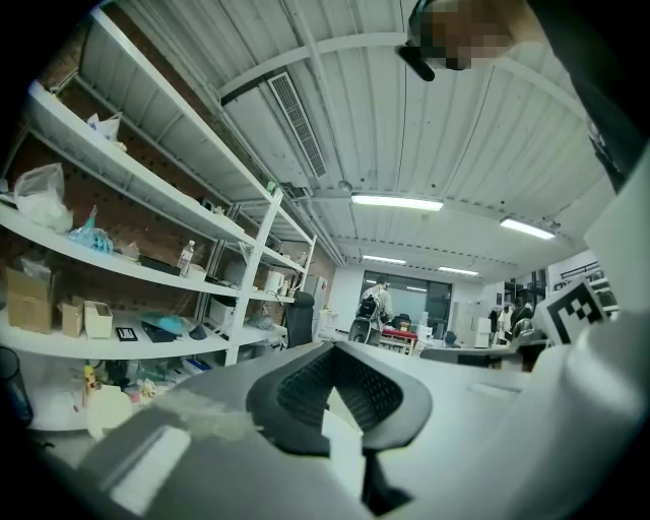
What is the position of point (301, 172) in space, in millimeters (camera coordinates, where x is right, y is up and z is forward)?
(-324, 1120, 1733)

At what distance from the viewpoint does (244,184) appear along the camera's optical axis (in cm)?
108.8

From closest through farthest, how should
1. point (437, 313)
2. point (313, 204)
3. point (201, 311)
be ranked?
1. point (201, 311)
2. point (313, 204)
3. point (437, 313)

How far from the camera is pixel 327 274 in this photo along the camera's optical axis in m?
4.816

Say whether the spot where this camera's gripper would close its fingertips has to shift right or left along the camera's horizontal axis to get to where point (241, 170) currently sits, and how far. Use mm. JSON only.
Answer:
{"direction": "left", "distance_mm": 599}

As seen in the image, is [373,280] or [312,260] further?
[373,280]

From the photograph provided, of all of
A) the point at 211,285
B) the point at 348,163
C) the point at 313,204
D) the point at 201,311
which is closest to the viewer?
the point at 211,285

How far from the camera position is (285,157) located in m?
1.540

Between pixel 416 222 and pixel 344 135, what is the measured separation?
2024mm

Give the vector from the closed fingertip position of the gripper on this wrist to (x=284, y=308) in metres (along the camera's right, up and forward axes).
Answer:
(-0.412, -0.391, 1.293)

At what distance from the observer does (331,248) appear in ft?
13.278

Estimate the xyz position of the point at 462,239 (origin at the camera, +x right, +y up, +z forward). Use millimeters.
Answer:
(2817, 474, 2559)

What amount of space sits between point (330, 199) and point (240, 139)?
4.822ft

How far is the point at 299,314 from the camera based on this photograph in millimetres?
1569

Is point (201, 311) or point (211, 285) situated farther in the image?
point (201, 311)

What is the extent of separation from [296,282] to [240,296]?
1.527 m

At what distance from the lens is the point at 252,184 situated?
3.335ft

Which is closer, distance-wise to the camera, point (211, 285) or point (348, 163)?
point (211, 285)

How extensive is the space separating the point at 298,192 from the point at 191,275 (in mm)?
1974

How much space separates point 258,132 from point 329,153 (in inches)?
35.29

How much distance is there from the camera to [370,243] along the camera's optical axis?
379.0 cm

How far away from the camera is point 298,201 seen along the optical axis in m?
2.354

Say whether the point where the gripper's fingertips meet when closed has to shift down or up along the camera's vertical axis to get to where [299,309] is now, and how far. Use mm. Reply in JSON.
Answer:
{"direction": "down", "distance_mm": 455}

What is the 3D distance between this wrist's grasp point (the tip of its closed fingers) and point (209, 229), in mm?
1283

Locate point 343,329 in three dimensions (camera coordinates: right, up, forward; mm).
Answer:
(533, -2180, 4667)

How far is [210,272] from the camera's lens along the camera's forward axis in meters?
1.314

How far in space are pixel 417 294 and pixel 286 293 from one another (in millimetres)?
4661
